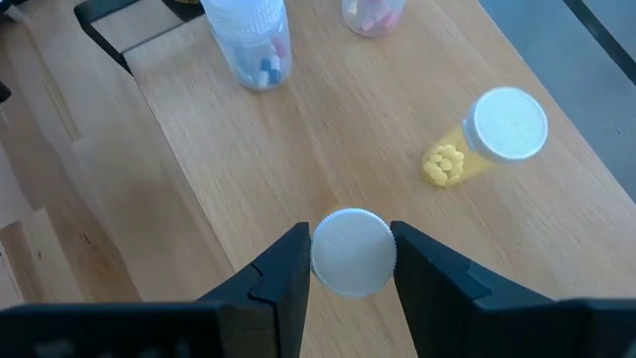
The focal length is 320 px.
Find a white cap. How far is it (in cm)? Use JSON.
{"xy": [354, 252], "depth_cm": 9.6}
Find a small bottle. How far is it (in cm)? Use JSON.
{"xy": [500, 135], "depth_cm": 10.7}
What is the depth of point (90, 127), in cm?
31.2
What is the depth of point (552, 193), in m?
0.166
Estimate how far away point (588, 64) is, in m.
1.158
